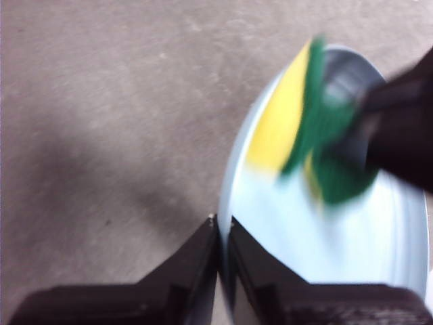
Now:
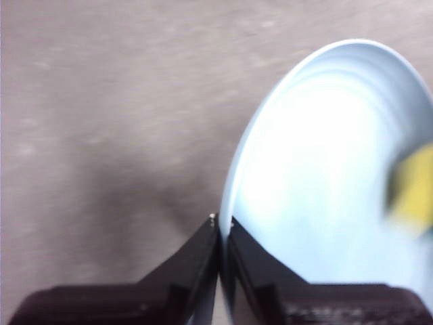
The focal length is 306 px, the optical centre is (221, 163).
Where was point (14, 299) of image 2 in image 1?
out of view
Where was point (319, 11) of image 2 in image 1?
out of view
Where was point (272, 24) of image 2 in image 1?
out of view
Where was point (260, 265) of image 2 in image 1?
on the gripper
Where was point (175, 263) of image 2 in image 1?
on the gripper
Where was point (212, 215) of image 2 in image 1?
on the gripper
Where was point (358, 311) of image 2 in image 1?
on the gripper
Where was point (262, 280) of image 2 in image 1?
on the gripper
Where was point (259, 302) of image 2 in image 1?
on the gripper
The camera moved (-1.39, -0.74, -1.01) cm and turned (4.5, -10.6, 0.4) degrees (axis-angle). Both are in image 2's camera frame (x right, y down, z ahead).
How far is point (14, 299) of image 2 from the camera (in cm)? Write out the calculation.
In image 1: out of view, so can't triangulate
Depth by eye ≈ 27.2 cm
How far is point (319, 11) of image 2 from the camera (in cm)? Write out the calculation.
In image 1: out of view, so can't triangulate
Depth by eye ≈ 54.1 cm
